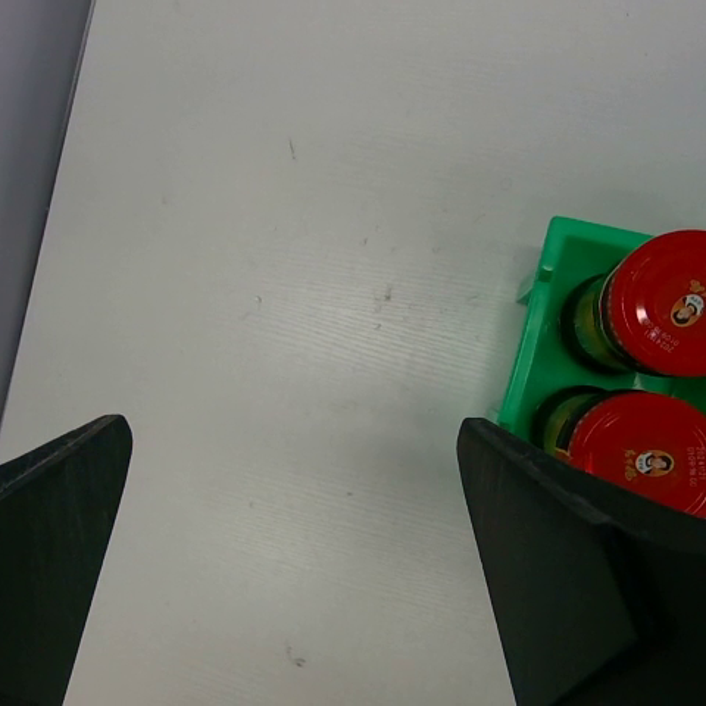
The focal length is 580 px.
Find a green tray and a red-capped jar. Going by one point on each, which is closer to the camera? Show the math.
Green tray: at (580, 250), depth ~ 32.4 cm
Red-capped jar: at (681, 309), depth ~ 25.2 cm
Comparison: 25.2 < 32.4
Closer: red-capped jar
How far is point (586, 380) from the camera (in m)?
0.375
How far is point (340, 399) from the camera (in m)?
0.421
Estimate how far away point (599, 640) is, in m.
0.077
